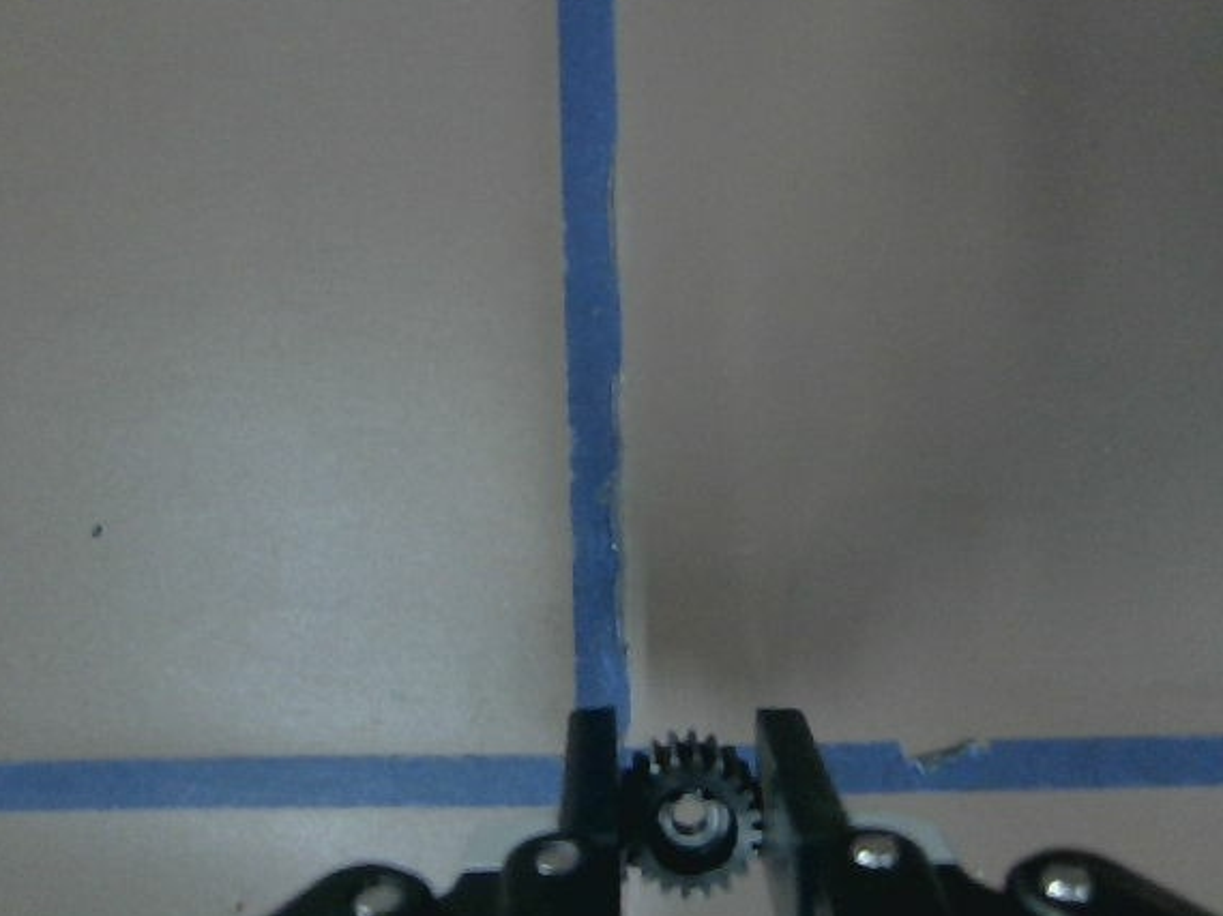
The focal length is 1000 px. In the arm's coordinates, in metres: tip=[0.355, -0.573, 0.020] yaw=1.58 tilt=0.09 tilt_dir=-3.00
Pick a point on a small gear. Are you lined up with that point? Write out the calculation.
Small gear: pixel (689, 794)
Where the gripper would land: (685, 776)
Error right in the picture ≈ 0.000 m
Error up in the picture ≈ 0.001 m
Picture right, in the arm's axes = (cos(yaw), sin(yaw)) = (cos(1.58), sin(1.58)) = (-0.009, 1.000)
Picture up, in the arm's axes = (-sin(yaw), cos(yaw)) = (-1.000, -0.009)
Move = error right × picture right + error up × picture up = 0.000 × (-0.009, 1.000) + 0.001 × (-1.000, -0.009) = (-0.001, 0.000) m
New position = tip + move = (0.355, -0.573) + (-0.001, 0.000) = (0.354, -0.573) m
Distance to move = √((-0.001)² + 0.000²) = 0.001 m
Lined up (within 0.02 m)? 0.001 < 0.02, so yes
